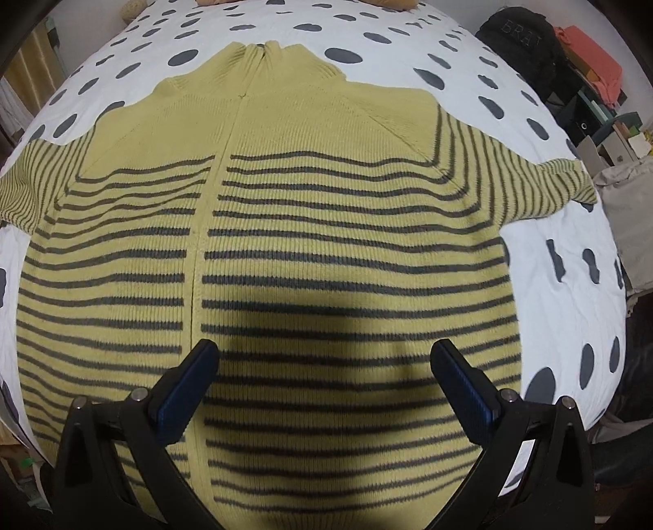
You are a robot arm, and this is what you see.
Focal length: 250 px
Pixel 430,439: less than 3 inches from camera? Nope.
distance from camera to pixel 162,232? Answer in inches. Its depth is about 6 inches.
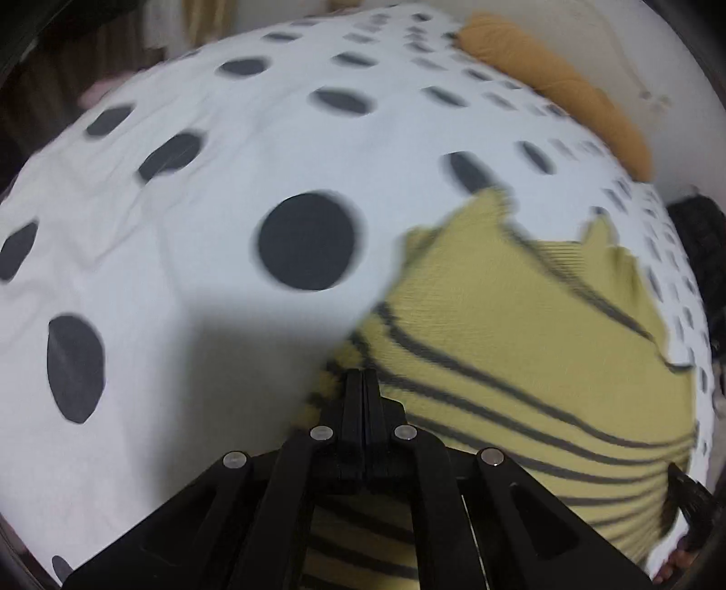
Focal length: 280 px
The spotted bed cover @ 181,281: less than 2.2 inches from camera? Nope.
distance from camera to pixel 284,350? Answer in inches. Its depth is about 4 inches.
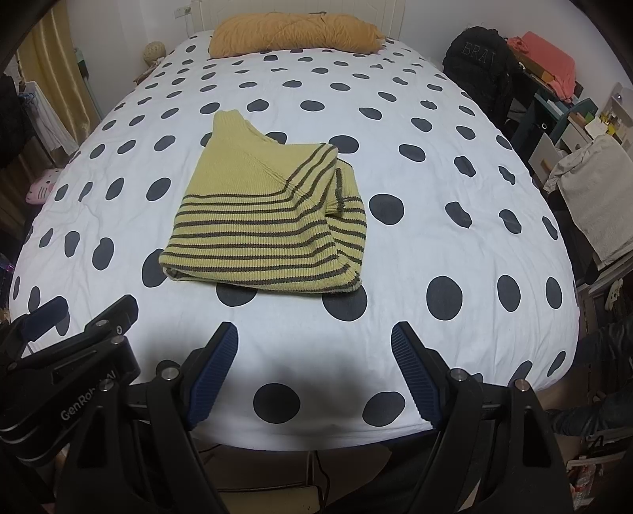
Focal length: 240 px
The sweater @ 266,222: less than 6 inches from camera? Nope.
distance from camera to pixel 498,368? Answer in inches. Its depth is about 11 inches.
